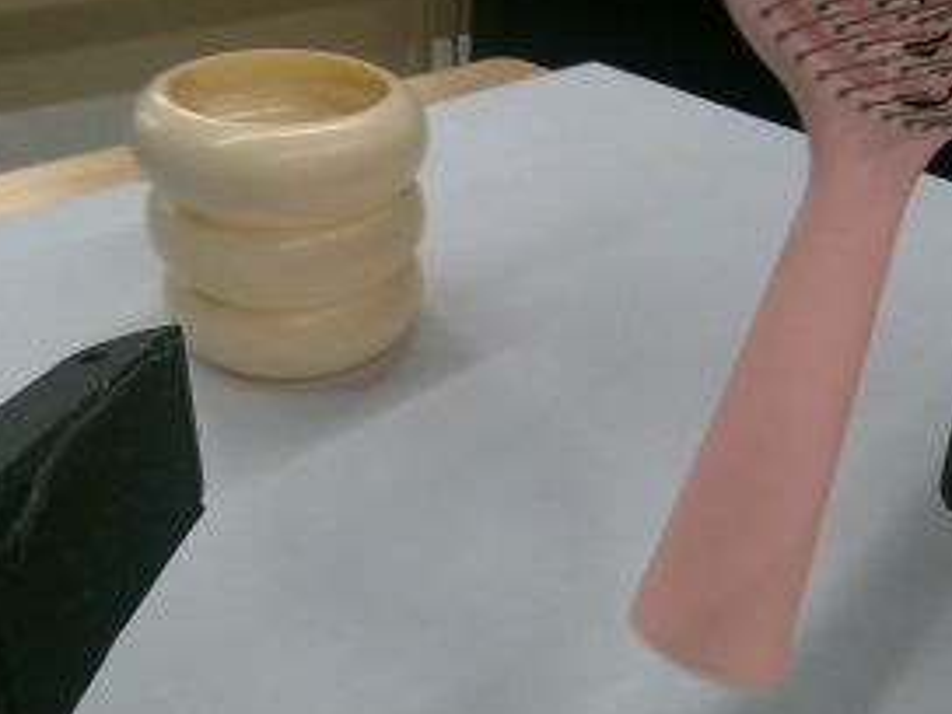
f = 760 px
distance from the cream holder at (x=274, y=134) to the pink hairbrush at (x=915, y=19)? 17.6 cm
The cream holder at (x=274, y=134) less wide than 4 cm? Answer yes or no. No
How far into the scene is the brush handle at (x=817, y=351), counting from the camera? 14.1 cm
